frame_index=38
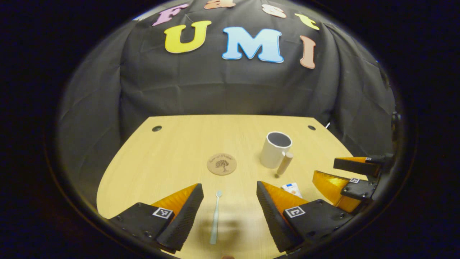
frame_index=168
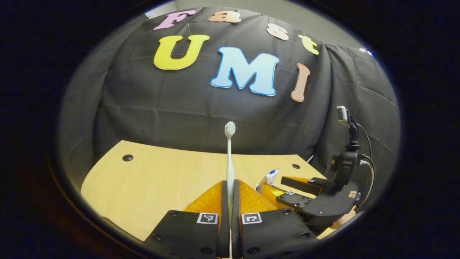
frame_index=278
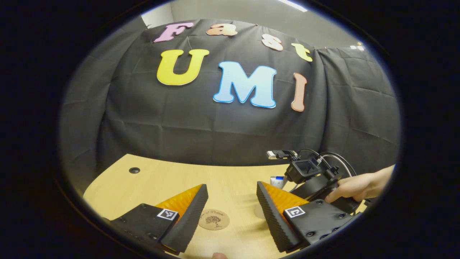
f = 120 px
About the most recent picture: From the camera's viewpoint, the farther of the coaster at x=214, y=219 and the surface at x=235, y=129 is the surface at x=235, y=129.
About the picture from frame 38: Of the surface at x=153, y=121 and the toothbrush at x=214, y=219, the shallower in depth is the toothbrush at x=214, y=219.
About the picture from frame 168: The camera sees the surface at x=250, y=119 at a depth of 73 centimeters.
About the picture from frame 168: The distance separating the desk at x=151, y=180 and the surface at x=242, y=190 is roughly 42 centimeters.
